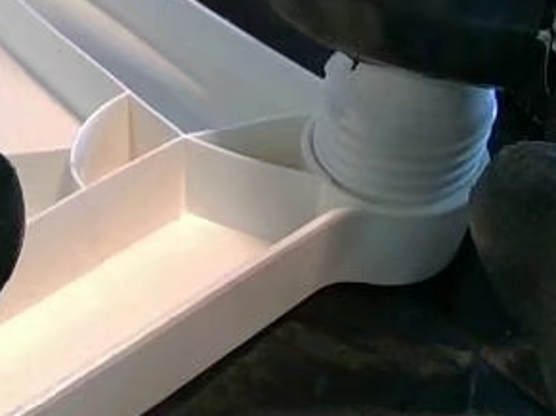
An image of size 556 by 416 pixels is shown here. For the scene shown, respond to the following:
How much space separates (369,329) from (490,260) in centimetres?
13.5

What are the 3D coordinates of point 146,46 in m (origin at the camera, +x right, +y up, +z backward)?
(-0.053, 0.066, -0.306)

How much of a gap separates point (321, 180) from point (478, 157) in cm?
4.4

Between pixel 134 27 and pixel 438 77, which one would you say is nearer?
pixel 438 77

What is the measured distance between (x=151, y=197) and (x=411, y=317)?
0.09 m

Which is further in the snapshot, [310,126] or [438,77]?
[310,126]

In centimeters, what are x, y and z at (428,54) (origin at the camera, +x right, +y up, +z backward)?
(3.3, 3.4, -17.1)

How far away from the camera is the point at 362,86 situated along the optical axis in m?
0.20

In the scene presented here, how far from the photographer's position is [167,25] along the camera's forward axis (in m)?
0.29

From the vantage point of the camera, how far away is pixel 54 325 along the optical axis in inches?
8.22

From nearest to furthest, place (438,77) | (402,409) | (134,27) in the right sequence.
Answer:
(438,77) < (402,409) < (134,27)

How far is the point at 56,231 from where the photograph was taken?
0.21m

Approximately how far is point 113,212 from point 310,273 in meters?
0.06

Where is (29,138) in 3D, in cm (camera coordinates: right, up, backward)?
(-8.7, 2.4, -26.1)

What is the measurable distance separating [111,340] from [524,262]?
138mm

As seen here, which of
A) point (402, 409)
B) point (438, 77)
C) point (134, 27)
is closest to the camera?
point (438, 77)

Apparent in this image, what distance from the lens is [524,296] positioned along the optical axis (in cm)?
9.5

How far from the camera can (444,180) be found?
219mm

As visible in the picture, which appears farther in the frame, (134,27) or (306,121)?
(134,27)

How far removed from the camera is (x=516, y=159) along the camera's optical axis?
0.315 feet

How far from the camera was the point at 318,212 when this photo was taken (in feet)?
0.75

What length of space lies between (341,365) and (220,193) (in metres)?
0.06

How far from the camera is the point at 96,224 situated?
0.22m
